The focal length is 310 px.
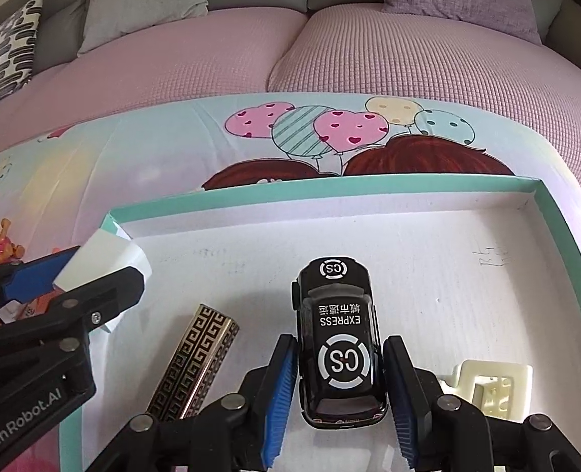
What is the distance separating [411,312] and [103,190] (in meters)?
0.264

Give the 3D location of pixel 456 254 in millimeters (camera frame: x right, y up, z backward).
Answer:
(96, -9, -164)

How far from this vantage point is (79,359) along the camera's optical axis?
71 millimetres

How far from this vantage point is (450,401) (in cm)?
6.8

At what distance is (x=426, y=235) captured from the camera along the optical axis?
17.3 centimetres

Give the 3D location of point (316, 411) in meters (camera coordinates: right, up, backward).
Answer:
(0.007, -0.060, -0.095)

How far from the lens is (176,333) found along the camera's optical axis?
160mm

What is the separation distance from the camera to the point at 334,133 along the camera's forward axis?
0.246 meters

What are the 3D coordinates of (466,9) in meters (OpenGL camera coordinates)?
(0.359, 0.521, -0.474)

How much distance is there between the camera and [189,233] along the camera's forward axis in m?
0.197

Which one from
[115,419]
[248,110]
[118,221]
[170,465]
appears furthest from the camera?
[248,110]

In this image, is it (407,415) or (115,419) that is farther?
(115,419)

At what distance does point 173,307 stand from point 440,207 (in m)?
0.172

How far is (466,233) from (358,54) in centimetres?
31.9

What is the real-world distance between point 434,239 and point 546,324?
87mm

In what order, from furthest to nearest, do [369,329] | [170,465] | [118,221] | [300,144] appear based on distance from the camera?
[300,144]
[118,221]
[369,329]
[170,465]

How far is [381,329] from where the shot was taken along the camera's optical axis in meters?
0.146

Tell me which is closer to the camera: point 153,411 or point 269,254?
point 153,411

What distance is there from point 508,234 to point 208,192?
0.188 m

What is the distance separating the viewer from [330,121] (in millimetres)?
257

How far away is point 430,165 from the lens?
0.214 metres

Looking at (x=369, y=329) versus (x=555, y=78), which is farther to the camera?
(x=555, y=78)

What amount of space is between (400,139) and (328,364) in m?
0.198
